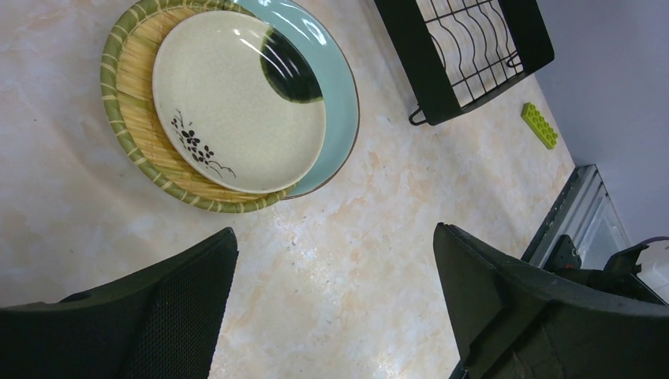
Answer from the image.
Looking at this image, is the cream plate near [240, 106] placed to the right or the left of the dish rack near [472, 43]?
Left.

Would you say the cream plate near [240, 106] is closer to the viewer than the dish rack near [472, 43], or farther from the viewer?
Closer.

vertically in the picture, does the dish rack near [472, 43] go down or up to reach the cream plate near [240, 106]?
Down.

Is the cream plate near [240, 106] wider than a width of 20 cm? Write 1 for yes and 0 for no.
0

